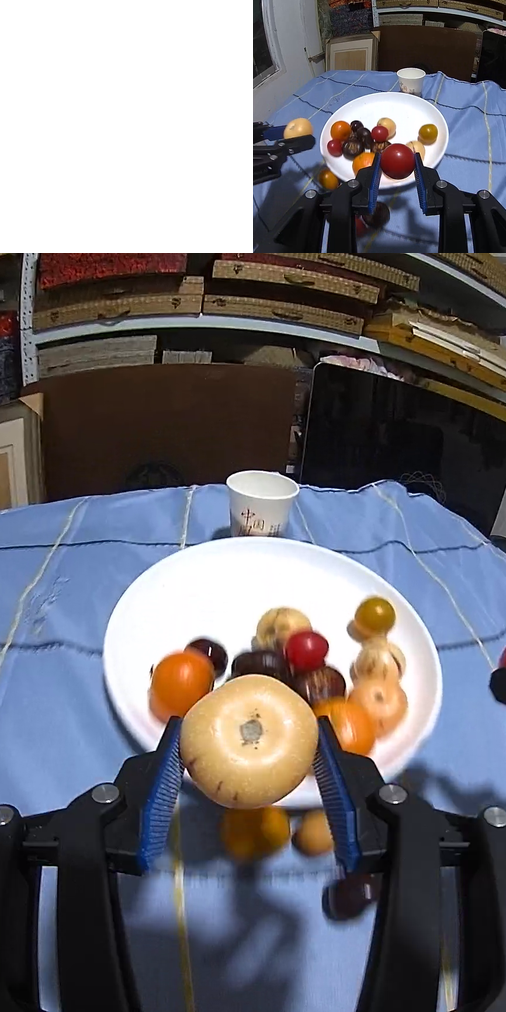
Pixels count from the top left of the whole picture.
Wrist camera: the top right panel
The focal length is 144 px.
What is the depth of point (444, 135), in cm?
25.7
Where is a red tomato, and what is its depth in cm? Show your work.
Location: (397, 161)
Edges: (380, 161), (415, 161)
Span in pixels = 415 - 380 = 35 px
Real span ~ 2.7 cm
Distance = focal length * real span / span in pixels = 144 * 2.7 / 35 = 11.1 cm
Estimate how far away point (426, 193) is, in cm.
7.4
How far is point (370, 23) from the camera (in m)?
1.13
